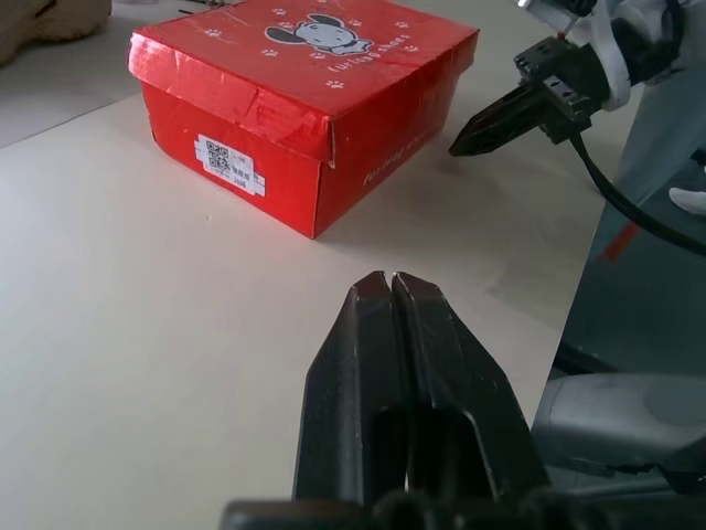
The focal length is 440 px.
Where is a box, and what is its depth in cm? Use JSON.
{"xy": [299, 87], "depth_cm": 22.9}
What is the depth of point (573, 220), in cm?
31.7
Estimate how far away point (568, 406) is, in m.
0.427
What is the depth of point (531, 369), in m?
0.228
